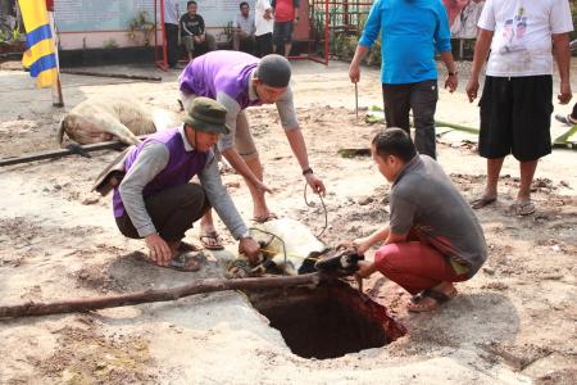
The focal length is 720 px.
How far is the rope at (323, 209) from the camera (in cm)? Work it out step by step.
Endpoints: (305, 181), (321, 236)
Real size ≈ 41.9 cm
Size in the image = √((321 − 305)² + (236 − 181)²) = 57 px
Depth = focal length × real size / size in the image = 720 × 41.9 / 57 = 529.3 cm
